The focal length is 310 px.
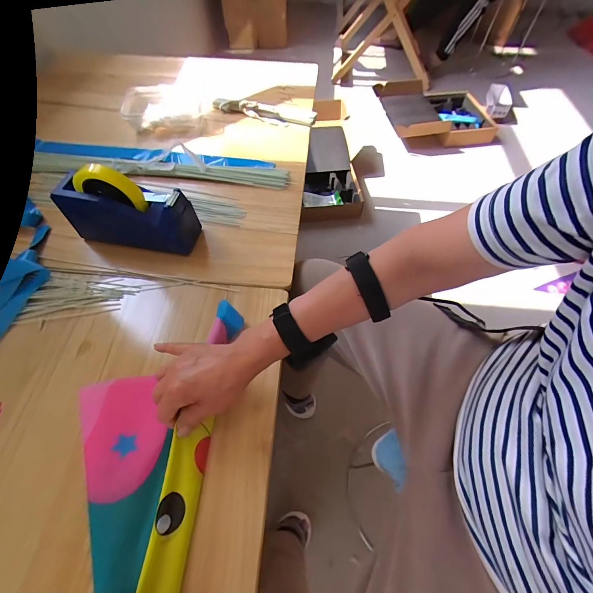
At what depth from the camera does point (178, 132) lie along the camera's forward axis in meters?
0.720

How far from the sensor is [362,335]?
0.448 m

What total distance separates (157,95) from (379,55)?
1693mm

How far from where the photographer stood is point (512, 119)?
1544mm

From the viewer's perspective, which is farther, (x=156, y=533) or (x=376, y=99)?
(x=376, y=99)

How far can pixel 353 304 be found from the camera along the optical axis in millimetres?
318

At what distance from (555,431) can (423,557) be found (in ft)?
0.696

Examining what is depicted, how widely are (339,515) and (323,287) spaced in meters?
0.719

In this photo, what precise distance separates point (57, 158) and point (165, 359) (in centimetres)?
53.1

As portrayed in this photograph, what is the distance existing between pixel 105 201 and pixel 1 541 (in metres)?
0.439

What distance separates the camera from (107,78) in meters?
0.836

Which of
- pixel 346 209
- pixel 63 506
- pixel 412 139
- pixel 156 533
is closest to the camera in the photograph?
pixel 156 533

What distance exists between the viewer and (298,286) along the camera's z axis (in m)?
0.562

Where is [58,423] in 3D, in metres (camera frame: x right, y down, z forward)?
(-0.311, 0.166, 0.403)

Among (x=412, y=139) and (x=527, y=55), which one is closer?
(x=412, y=139)

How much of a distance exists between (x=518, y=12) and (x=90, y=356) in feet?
8.445

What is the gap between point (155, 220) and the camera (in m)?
0.469

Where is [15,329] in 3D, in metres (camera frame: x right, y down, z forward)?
(-0.421, 0.049, 0.461)

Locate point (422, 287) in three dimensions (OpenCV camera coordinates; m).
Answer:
(0.128, -0.009, 0.311)

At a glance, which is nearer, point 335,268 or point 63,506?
point 63,506

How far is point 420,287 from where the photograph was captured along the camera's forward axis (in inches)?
12.25

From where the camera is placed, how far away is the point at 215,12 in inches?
76.73

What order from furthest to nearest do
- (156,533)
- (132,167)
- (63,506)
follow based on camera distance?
(132,167), (63,506), (156,533)
